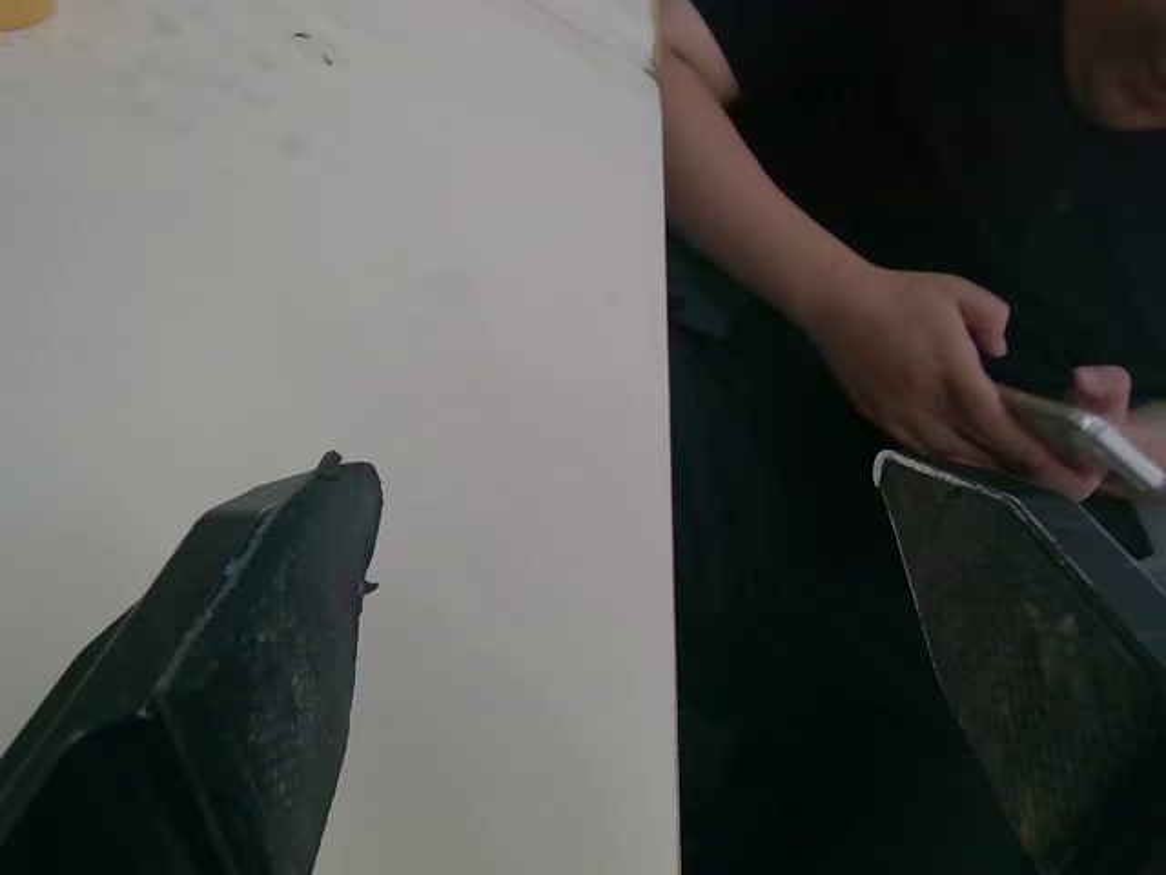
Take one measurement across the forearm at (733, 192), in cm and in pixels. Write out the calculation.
Real size ≈ 6.9 cm
Opposite edges: (685, 236), (761, 168)
Apparent size = √((761 − 685)² + (236 − 168)²) = 102 px
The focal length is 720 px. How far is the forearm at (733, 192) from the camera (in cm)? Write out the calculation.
Depth = focal length × real size / apparent size = 720 × 6.9 / 102 = 48.7 cm
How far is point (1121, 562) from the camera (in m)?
0.064
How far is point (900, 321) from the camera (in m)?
0.447
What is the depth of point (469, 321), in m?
0.208
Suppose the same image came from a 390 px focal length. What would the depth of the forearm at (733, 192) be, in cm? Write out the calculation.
Depth = focal length × real size / apparent size = 390 × 6.9 / 102 = 26.4 cm
